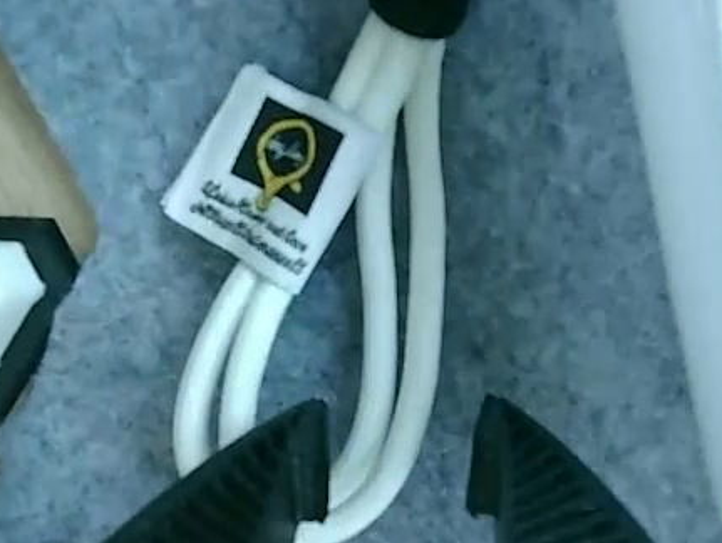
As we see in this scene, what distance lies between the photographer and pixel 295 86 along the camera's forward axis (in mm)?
127

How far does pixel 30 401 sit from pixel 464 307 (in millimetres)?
79

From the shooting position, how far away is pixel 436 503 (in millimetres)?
132

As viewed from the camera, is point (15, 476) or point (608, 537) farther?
point (15, 476)

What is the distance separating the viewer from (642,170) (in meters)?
0.124

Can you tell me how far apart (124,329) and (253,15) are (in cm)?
5.8

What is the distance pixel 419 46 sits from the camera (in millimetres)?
120

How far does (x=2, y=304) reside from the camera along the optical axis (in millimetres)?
122

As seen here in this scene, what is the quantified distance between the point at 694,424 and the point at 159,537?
0.089 metres

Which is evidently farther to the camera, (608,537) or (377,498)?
(377,498)

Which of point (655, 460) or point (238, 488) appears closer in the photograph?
point (238, 488)

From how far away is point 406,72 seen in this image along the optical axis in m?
0.121

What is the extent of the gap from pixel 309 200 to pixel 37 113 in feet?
0.165

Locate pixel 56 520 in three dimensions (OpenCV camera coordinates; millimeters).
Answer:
(-55, 45, 139)

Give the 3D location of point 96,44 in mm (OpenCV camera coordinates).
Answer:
(-44, -38, 129)

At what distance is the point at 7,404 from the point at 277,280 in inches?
2.14

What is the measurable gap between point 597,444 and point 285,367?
0.056 m

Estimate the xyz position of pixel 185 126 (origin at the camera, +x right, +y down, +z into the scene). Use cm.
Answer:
(-3.0, -2.4, 12.9)

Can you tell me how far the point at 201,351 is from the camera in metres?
0.129

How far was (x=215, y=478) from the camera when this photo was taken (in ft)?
0.348

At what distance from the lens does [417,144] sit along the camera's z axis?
0.124 metres
